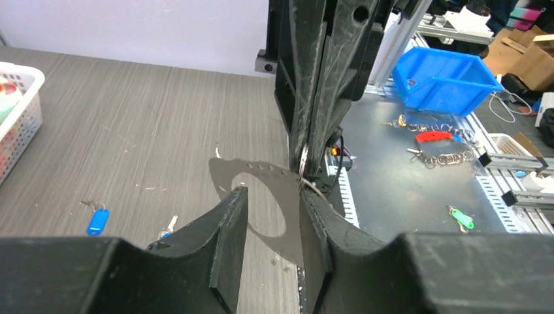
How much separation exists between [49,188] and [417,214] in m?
0.69

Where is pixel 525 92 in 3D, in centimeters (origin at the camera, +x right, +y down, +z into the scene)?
(230.1, -61.2, 258.2)

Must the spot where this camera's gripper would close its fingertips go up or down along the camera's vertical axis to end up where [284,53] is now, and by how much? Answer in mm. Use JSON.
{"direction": "up", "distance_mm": 83}

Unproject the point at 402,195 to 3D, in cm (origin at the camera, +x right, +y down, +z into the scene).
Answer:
(27.0, 8.0, 60.4)

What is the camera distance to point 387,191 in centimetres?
60.4

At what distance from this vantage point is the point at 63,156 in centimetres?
52.9

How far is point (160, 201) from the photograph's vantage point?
0.51 metres

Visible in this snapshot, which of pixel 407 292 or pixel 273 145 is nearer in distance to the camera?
pixel 407 292

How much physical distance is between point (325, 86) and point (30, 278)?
0.13 m

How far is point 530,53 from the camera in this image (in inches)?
103.41

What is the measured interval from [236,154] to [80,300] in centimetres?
57.7

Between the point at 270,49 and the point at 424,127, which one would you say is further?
the point at 424,127

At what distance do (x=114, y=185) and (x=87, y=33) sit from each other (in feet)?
1.45

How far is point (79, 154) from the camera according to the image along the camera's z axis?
1.763 feet

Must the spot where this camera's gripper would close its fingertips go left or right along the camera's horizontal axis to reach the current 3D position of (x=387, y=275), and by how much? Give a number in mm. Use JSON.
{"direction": "right", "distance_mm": 18}

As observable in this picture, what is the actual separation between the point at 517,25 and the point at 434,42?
352.6 cm

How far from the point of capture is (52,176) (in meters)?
0.50

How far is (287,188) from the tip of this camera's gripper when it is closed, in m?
0.01

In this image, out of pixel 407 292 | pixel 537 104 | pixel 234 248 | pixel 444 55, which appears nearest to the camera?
pixel 407 292

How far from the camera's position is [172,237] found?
0.272 feet

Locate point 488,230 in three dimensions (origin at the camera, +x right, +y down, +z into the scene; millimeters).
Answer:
(445, 150, 585)

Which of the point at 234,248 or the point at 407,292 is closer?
the point at 407,292

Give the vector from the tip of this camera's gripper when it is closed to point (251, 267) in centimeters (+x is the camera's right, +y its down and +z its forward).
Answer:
(-3.9, 16.0, 31.2)

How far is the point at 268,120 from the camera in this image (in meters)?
0.69

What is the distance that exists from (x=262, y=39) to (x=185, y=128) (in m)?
0.31

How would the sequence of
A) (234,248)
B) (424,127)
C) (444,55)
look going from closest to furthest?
1. (234,248)
2. (424,127)
3. (444,55)

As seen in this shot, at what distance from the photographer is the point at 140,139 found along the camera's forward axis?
0.58 meters
